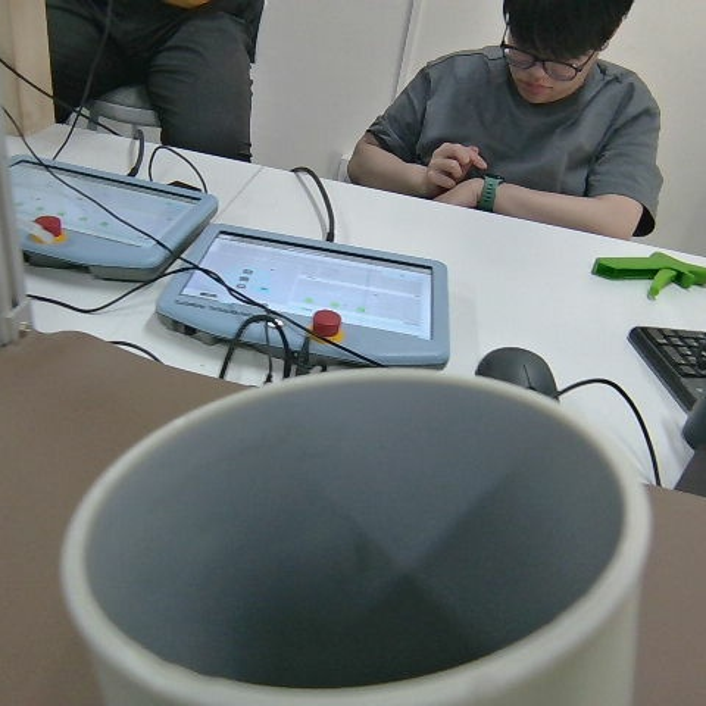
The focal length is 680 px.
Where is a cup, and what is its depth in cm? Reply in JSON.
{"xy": [355, 537], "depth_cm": 14.9}
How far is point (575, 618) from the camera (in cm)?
8.4
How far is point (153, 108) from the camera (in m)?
1.391
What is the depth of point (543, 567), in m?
0.128
